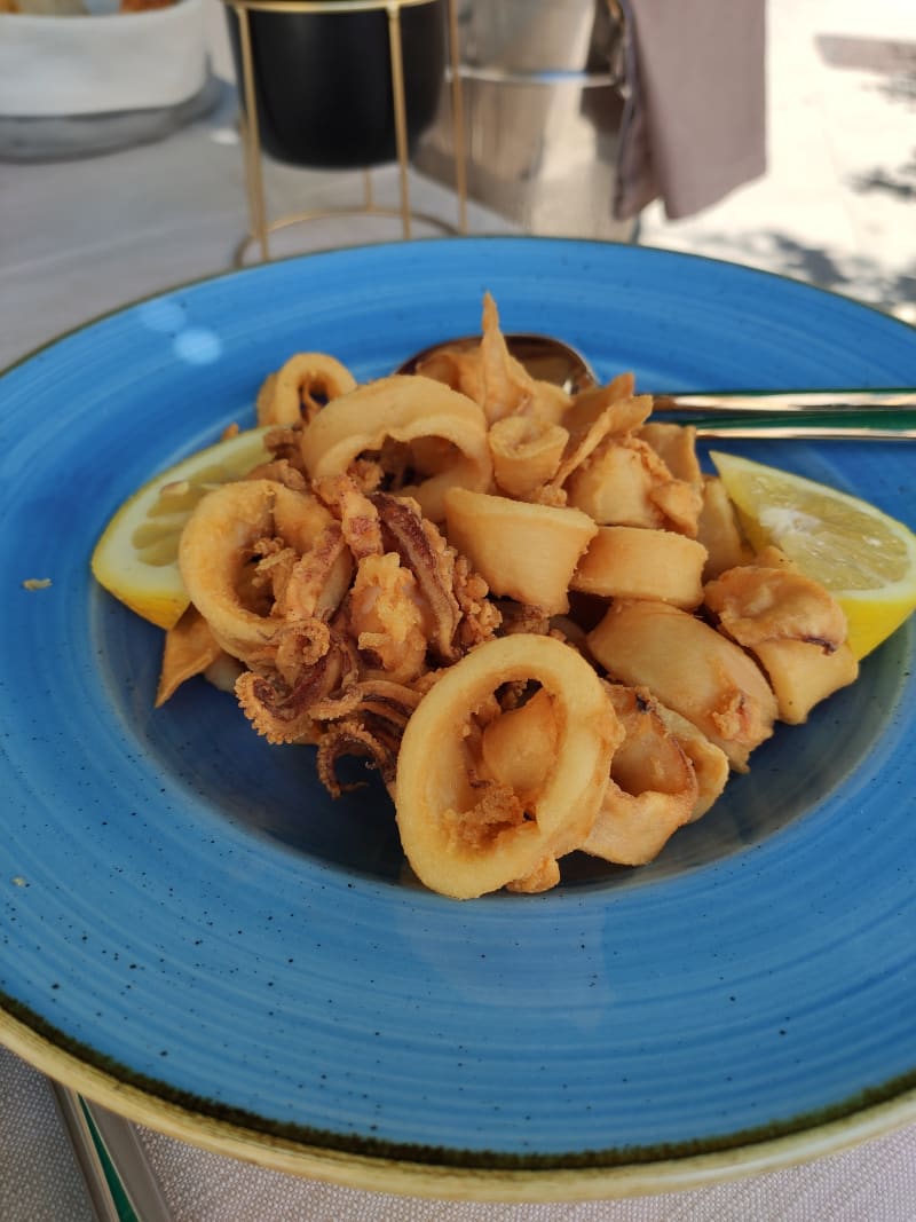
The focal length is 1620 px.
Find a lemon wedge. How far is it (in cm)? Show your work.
Location: (163, 523)
Edges: (116, 597), (245, 431)
Apparent span = √((245 − 116)² + (597 − 431)²) = 210 px
Real span ≈ 5.8 cm
Depth = focal length × real span / apparent span = 1620 × 5.8 / 210 = 44.7 cm
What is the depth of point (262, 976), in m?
0.34
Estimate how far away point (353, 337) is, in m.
0.54
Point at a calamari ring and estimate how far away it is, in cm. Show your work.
Location: (456, 791)
Edges: (439, 890), (566, 645)
Apparent span = √((566 − 439)² + (890 − 645)²) = 276 px
Real span ≈ 6.2 cm
Depth = focal length × real span / apparent span = 1620 × 6.2 / 276 = 36.4 cm
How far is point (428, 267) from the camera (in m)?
0.56
